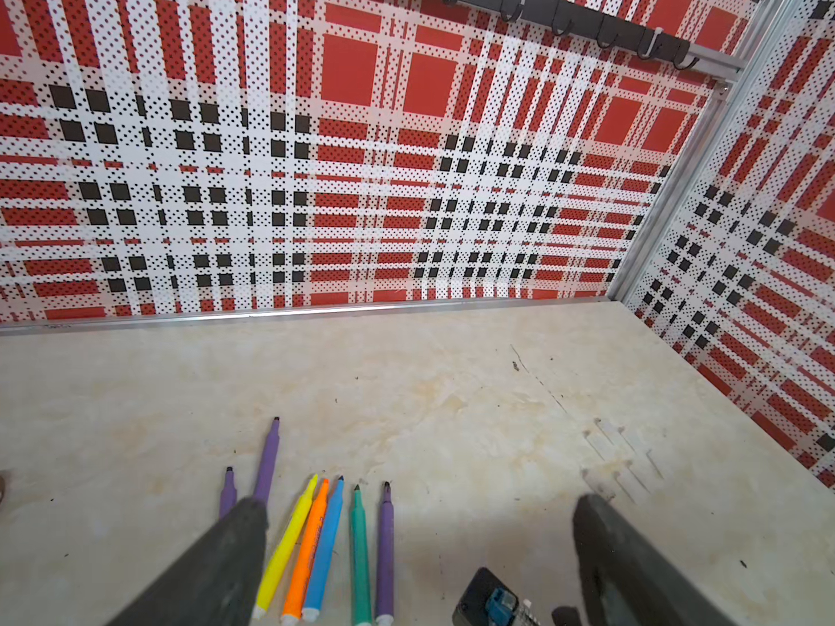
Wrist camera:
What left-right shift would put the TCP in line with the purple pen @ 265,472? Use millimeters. It comes to 160 mm to the left.
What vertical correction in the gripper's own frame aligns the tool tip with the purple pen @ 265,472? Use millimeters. It's 247 mm down in the gripper's frame.
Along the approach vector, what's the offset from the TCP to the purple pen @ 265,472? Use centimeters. The purple pen @ 265,472: 22.1 cm.
